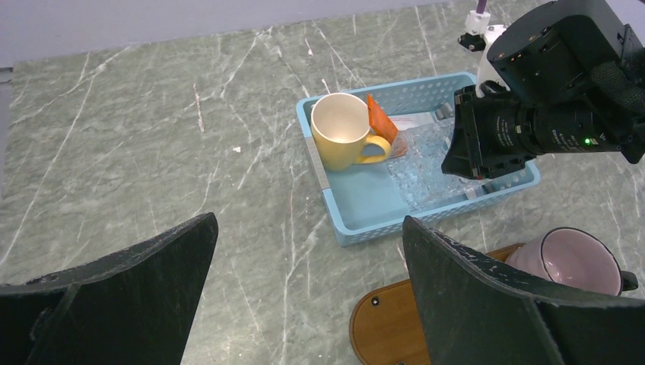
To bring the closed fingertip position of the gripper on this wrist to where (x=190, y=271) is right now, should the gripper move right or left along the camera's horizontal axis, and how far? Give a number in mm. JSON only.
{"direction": "left", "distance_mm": 43}

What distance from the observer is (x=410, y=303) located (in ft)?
1.334

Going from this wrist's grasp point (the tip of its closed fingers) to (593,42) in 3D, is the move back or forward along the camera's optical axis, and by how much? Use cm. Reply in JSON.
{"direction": "forward", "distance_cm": 5.7}

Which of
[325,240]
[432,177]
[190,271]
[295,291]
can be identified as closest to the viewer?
[190,271]

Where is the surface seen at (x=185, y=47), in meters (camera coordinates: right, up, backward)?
(-0.250, 0.253, -0.602)

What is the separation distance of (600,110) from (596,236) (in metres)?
0.380

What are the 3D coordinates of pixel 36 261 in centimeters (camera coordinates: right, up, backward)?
(-36.0, -9.8, -41.1)

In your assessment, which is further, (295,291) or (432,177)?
(432,177)

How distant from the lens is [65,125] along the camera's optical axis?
504 mm

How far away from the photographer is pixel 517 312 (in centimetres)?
6.2

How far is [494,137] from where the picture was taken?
32.6 centimetres

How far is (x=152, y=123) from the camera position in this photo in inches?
20.49

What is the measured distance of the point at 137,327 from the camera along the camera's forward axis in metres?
0.087

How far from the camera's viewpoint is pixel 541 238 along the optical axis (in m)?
0.372

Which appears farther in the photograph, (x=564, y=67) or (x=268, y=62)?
(x=268, y=62)

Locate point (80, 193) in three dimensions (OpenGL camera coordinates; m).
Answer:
(-0.340, -0.013, -0.457)

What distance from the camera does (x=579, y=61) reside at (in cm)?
21.7

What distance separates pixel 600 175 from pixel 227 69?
0.679m

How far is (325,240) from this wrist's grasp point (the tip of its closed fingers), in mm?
317

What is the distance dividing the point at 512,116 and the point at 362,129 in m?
0.185

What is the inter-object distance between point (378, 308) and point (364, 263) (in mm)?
67

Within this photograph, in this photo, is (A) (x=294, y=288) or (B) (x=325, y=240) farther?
(B) (x=325, y=240)

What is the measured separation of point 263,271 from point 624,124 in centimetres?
38.7

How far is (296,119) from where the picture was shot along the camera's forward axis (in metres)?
0.552

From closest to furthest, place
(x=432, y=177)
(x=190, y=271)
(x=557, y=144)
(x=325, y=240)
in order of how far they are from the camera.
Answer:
(x=190, y=271)
(x=557, y=144)
(x=325, y=240)
(x=432, y=177)

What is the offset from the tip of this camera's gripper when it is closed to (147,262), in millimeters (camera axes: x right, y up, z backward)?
(-43, -4, 58)

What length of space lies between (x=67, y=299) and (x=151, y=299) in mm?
33
